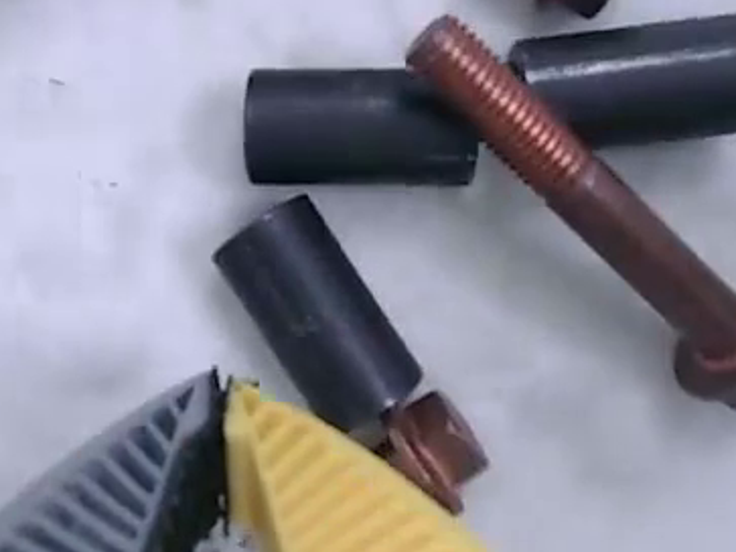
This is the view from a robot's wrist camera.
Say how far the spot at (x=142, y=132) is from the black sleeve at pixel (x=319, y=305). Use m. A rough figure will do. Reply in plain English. approx 0.05 m
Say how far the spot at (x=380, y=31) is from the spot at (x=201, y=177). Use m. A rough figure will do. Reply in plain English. approx 0.04 m
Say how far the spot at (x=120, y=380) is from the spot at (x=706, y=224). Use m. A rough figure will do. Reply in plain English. approx 0.10 m
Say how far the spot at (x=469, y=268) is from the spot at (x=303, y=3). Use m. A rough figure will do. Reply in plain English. approx 0.05 m
